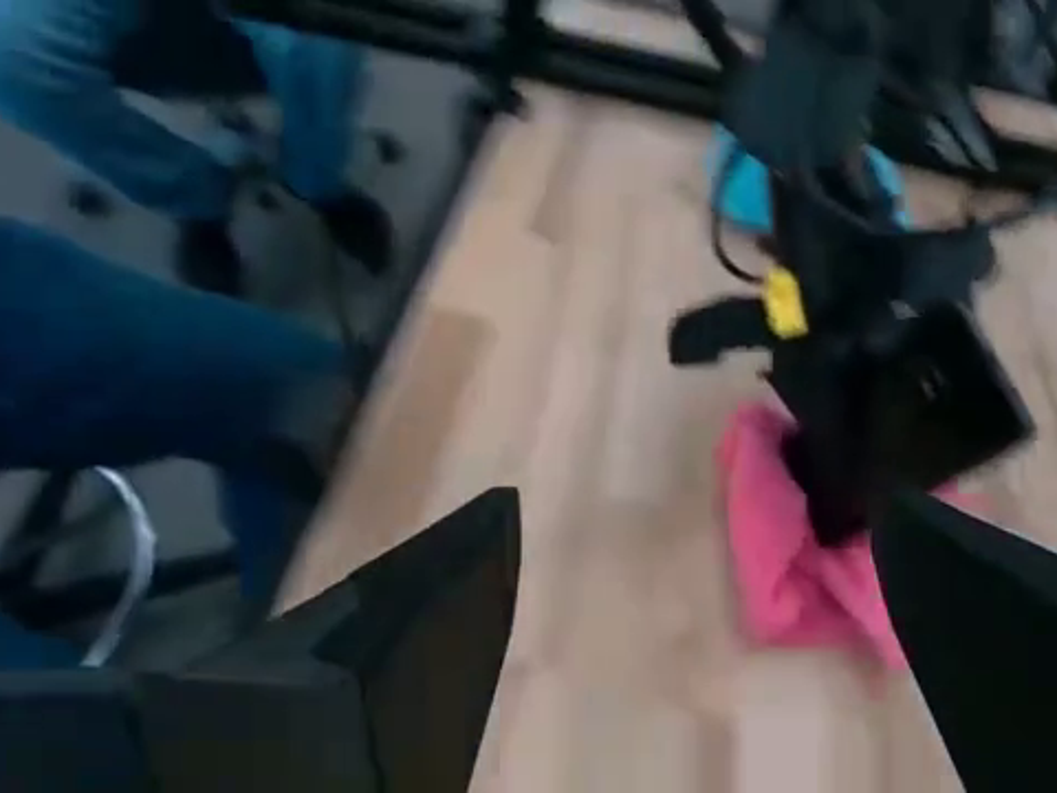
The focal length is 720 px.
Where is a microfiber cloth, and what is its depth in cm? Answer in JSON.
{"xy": [809, 584], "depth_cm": 39.2}
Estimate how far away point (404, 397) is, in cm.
43.4
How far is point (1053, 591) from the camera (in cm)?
7.0
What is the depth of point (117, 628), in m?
1.00
